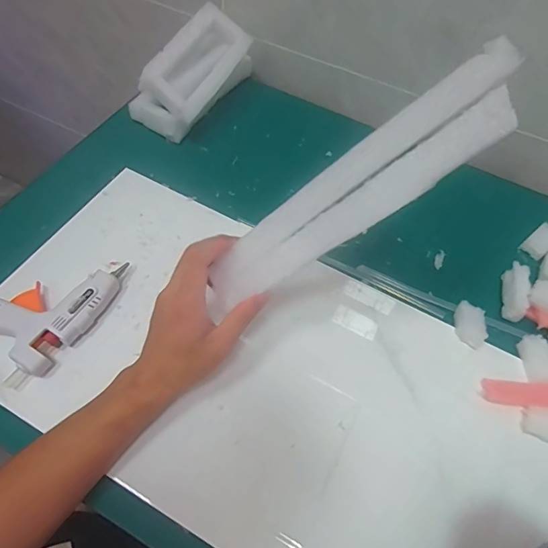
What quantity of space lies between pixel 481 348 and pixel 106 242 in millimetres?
429

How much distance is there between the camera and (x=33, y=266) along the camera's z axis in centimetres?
48.3

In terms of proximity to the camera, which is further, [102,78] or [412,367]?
[102,78]

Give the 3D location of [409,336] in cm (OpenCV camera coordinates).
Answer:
(14.7, 6.8, 47.2)

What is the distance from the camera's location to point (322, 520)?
1.235ft

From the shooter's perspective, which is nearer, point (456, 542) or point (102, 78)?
point (456, 542)

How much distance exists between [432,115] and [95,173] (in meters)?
0.436

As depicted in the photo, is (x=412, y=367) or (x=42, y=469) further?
(x=412, y=367)

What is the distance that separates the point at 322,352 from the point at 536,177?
16.82 inches

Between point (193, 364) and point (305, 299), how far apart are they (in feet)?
0.511

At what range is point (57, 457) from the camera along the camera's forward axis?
0.343 meters

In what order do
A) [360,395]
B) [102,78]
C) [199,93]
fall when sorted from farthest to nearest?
[102,78] > [199,93] > [360,395]

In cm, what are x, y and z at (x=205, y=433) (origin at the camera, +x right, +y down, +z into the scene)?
(-6.3, 14.8, 40.6)

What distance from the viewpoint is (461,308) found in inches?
19.10

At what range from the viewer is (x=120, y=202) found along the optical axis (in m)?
0.541

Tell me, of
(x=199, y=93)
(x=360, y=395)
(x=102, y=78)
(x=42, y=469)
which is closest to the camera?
(x=42, y=469)

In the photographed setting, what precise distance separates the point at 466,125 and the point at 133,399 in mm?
320

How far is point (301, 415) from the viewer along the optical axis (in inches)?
16.47

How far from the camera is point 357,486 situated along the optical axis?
1.279 ft

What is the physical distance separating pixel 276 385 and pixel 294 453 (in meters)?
0.065

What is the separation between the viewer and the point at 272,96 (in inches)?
25.80

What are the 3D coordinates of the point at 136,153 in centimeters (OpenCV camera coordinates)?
(-18.9, -16.6, 60.0)

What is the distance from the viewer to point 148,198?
0.548 m
